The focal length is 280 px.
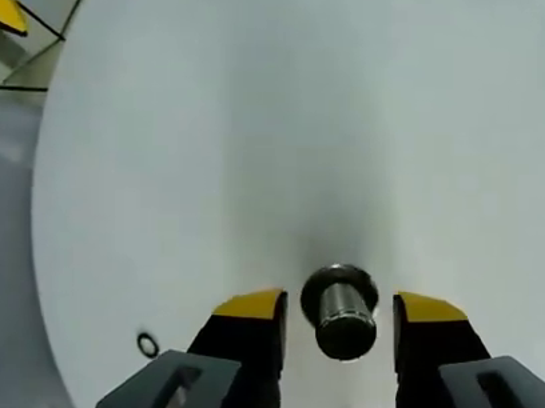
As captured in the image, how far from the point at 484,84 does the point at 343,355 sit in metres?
0.179

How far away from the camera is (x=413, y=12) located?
15.0 cm

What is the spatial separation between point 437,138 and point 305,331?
0.131m

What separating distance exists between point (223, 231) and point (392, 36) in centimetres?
16.2

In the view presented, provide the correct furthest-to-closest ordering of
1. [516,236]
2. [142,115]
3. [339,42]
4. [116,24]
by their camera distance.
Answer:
[116,24] → [142,115] → [339,42] → [516,236]

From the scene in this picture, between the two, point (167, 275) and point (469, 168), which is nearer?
point (469, 168)

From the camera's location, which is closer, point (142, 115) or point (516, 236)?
point (516, 236)

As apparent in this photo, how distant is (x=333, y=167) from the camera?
0.486ft

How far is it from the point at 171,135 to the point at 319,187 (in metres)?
0.099

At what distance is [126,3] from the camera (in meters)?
0.207

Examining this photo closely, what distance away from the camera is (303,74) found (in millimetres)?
158

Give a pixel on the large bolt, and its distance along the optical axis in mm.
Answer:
[343,314], 79 mm

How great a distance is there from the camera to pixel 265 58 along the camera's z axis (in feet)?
0.540

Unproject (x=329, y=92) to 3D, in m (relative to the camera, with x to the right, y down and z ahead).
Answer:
(0.032, -0.065, 0.154)

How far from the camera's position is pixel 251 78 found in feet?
0.540

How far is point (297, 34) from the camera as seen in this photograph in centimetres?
16.3

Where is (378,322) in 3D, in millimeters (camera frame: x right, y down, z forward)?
(53, 64, 134)

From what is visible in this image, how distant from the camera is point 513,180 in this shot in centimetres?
12.5
